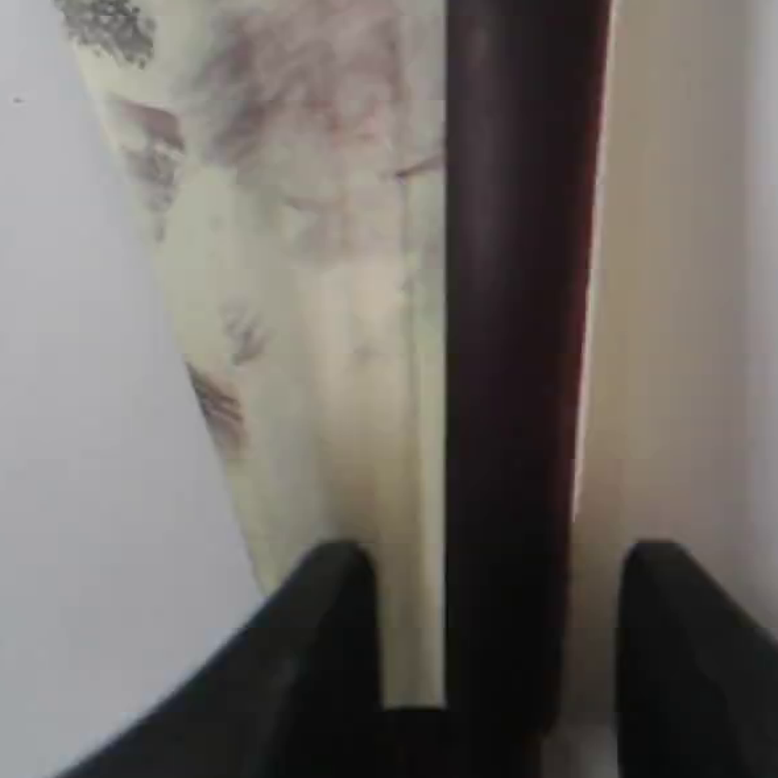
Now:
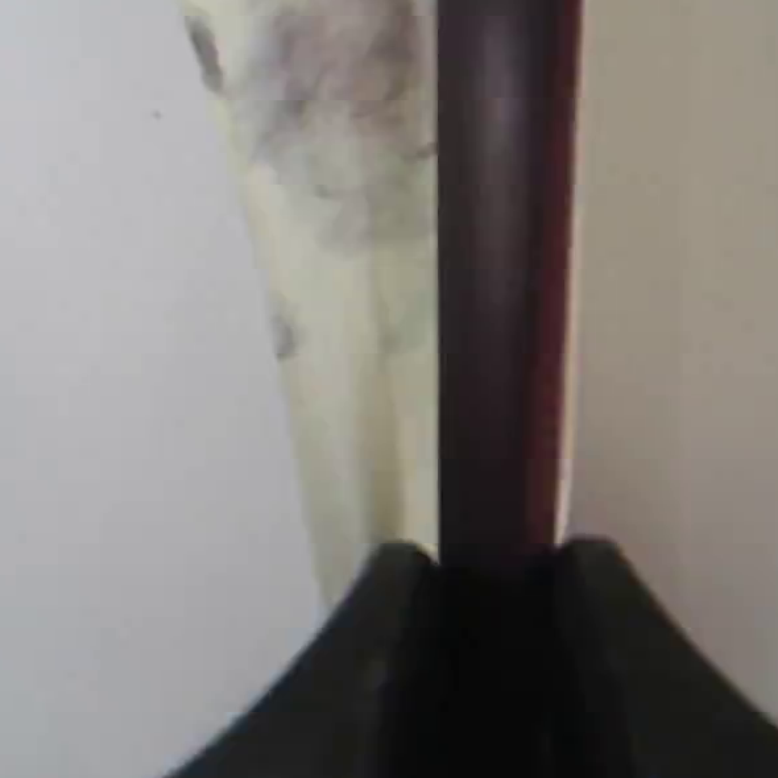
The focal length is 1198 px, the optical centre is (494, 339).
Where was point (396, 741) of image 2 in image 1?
on the gripper
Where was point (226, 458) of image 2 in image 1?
[98, 471]
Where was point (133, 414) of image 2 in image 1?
[15, 426]
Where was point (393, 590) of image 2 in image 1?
on the gripper
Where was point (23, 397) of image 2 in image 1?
out of view
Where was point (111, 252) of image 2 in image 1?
out of view
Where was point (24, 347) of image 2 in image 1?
out of view
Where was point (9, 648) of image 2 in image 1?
out of view
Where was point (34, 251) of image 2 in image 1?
out of view
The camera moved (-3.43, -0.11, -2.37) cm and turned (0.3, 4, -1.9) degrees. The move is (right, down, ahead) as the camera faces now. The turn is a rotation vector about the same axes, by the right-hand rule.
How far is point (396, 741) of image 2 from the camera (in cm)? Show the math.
Match in image 1: it moves with the camera, so can't triangulate
Depth by eye ≈ 8.0 cm
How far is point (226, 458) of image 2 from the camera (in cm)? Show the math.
Match in image 1: (98, 471)
Lens distortion: small
Without the rotation = (98, 471) rotated by (-0.3, -4, 1.9) degrees = (-2, 466)
Shift in x = -2 − 226 = -228 px
Pixels from centre = -2 − 494 = -496 px
Depth = (focal length × move right − pixels from centre × move ahead) ÷ shift = (1198 × (-3.43) − (-496) × (-2.37)) ÷ (-228) = (-4109.14 − 1175.52) ÷ (-228) = -5284.66 ÷ (-228) = 23.2 cm
